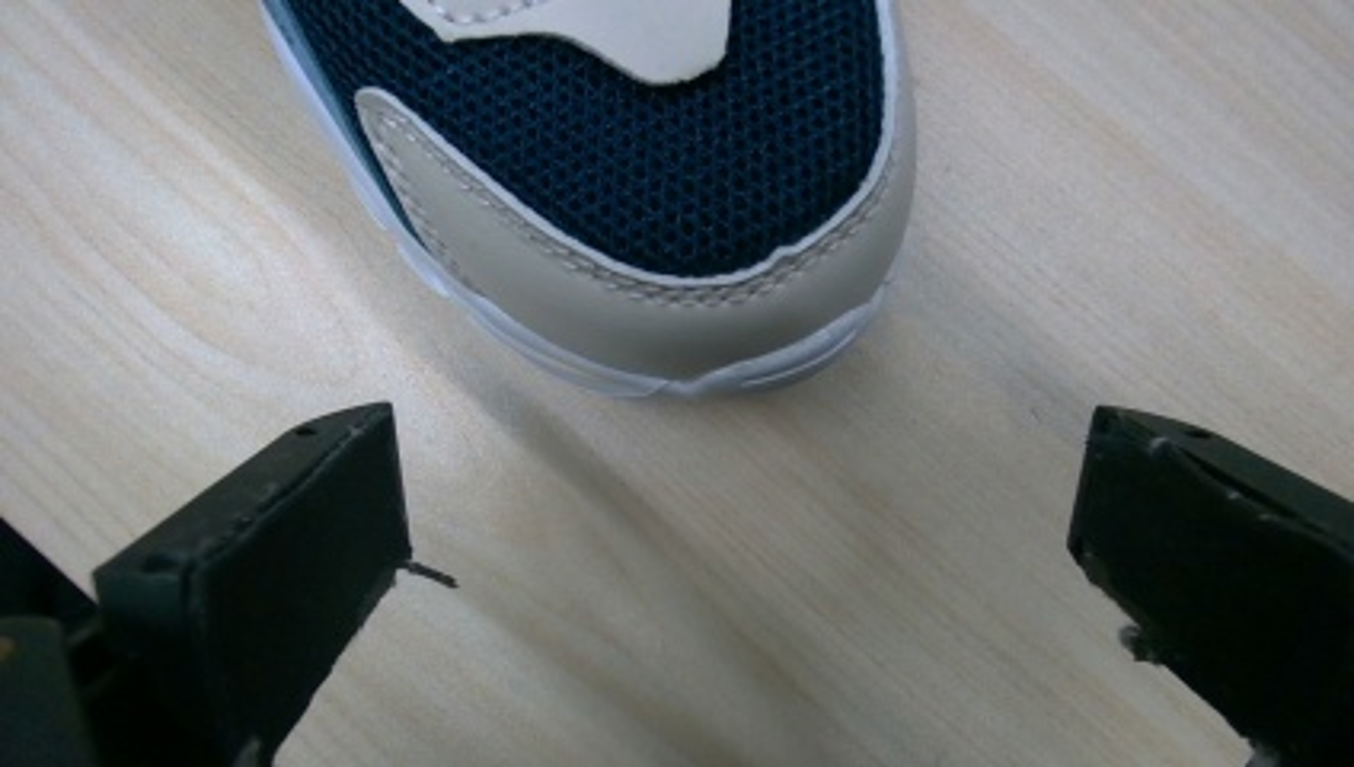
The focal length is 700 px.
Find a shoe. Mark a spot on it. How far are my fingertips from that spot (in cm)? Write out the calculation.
Where the fingertips would meet: pixel (730, 423), depth: about 11.2 cm
Shoe: pixel (627, 158), depth: about 8.1 cm
Ahead = object depth - fingertip depth = 8.1 - 11.2 = -3.1 cm
Right of the fingertips: about -1.4 cm
Down from the fingertips: about -3.3 cm
Total distance = sqrt(ahead^2 + right^2 + down^2) = sqrt((-3.1)^2 + (-1.4)^2 + (-3.3)^2) = 4.7 cm
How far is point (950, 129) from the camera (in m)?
0.13
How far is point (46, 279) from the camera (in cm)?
13.1
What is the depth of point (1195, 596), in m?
0.07
